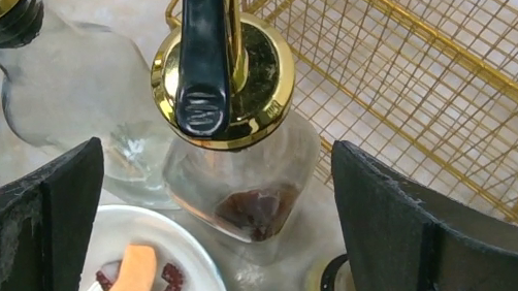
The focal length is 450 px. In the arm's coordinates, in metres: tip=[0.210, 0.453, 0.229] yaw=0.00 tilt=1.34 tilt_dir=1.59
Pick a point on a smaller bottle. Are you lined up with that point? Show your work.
Smaller bottle: pixel (329, 286)
Going straight down, the gripper lands at: (216, 152)
Offset right in the image ≈ 0.047 m
Offset up in the image ≈ -0.036 m
Image right, in the arm's axes = (cos(yaw), sin(yaw)) = (cos(0.00), sin(0.00)) = (1.000, 0.000)
Image up, in the arm's axes = (-sin(yaw), cos(yaw)) = (0.000, 1.000)
Move = offset right × image right + offset up × image up = 0.047 × (1.000, 0.000) + (-0.036) × (0.000, 1.000) = (0.047, -0.036) m
Goal = tip + move = (0.210, 0.453) + (0.047, -0.036) = (0.257, 0.417) m
Distance to move = √(0.047² + (-0.036)²) = 0.059 m
Lined up (within 0.02 m)? 0.059 ≥ 0.02, so no
